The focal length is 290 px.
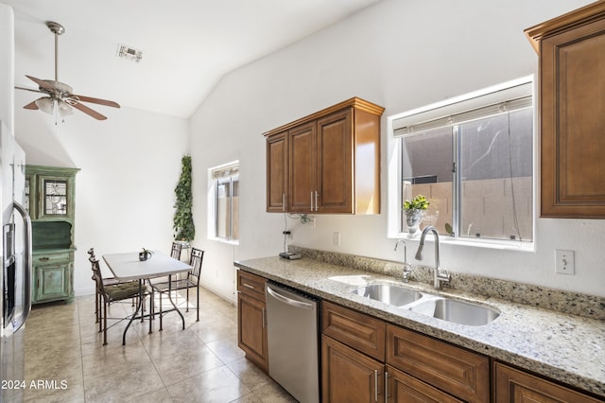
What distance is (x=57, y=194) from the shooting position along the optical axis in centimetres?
455

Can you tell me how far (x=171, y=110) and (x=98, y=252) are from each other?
289 centimetres

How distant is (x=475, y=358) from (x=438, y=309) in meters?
0.62

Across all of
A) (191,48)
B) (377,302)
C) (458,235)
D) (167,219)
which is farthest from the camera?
(167,219)

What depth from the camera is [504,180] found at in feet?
6.13

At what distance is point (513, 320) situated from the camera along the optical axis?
1.37m

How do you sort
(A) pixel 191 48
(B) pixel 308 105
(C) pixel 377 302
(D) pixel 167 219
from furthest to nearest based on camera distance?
(D) pixel 167 219 → (A) pixel 191 48 → (B) pixel 308 105 → (C) pixel 377 302

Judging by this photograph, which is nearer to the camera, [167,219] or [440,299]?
[440,299]

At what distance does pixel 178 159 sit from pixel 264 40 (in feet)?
11.3

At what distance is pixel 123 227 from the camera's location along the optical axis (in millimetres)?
5281

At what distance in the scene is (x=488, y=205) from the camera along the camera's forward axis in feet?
6.34

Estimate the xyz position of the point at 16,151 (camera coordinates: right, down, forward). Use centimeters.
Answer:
(-161, -28, 163)

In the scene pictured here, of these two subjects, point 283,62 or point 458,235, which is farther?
point 283,62

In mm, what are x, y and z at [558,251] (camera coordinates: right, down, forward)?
(1338, 260, 1519)

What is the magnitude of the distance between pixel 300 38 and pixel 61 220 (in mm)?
4544

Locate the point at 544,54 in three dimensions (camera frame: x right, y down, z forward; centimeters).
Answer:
(106, -64, 127)

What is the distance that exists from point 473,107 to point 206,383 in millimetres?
2959

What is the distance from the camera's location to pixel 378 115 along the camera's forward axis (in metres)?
2.33

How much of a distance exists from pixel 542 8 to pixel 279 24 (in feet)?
7.33

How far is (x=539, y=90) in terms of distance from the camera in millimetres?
1290

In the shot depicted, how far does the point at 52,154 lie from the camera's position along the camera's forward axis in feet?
15.4

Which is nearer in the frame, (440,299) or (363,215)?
(440,299)

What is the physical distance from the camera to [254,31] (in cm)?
320
